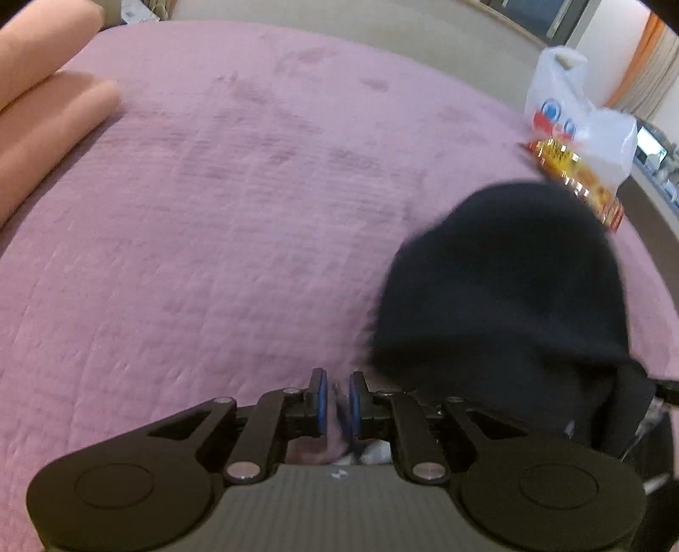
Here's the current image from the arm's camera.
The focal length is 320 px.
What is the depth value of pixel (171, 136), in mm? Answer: about 229 mm
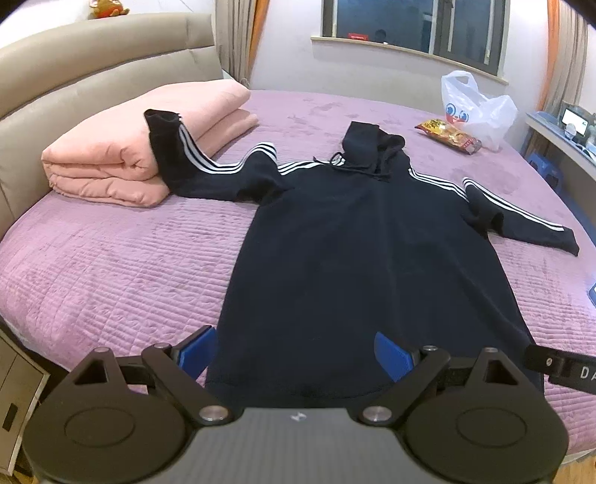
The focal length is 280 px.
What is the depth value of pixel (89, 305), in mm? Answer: about 363 mm
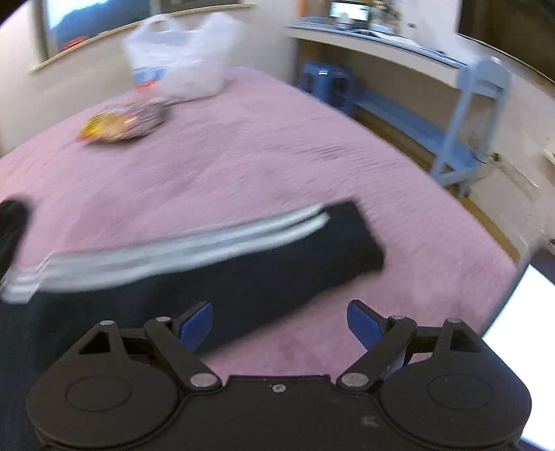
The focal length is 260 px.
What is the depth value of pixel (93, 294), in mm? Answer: about 219 mm
